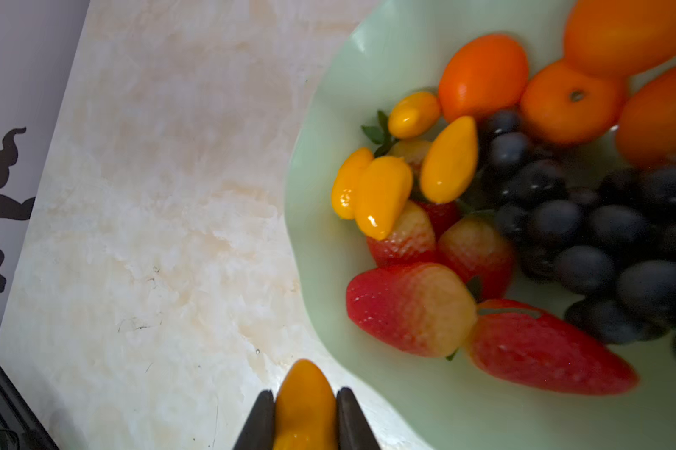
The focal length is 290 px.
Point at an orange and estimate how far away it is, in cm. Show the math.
Pixel: (485, 76)
Endpoints: (466, 44), (496, 111)
Span in pixels = sqrt((496 - 466)**2 + (111 - 44)**2) = 73 px
True span ~ 3.7 cm
Distance from the camera = focal length * true span / span in pixels = 290 * 3.7 / 73 = 14.7 cm
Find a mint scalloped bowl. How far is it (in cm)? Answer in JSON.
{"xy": [638, 445], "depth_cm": 10.0}
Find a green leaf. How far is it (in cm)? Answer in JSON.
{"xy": [372, 131], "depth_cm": 16.8}
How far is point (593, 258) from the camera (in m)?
0.11
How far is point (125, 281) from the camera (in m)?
0.32
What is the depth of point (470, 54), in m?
0.15
